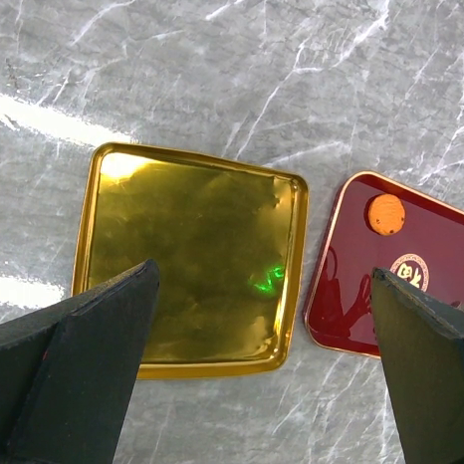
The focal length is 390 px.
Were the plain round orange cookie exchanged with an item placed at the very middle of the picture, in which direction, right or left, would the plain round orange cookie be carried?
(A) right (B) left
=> B
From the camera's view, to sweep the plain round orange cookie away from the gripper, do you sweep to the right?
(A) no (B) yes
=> B
